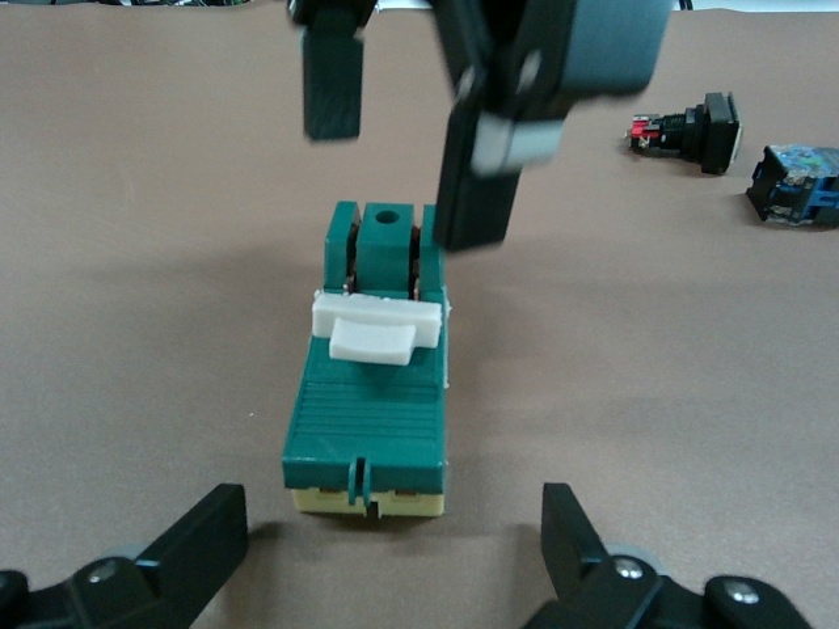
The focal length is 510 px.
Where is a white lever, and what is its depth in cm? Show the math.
Location: (374, 329)
Edge pixels: (313, 322), (438, 336)
Size in the image = sqrt((438 - 313)^2 + (336 - 322)^2) = 126 px
Actual size ≈ 3.7 cm
Distance from the camera = focal length * actual size / size in the image = 510 * 3.7 / 126 = 15.0 cm
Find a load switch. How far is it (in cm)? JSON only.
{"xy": [370, 397], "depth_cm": 14.7}
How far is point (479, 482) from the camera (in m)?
0.16
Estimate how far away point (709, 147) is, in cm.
30.5
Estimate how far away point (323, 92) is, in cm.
19.1
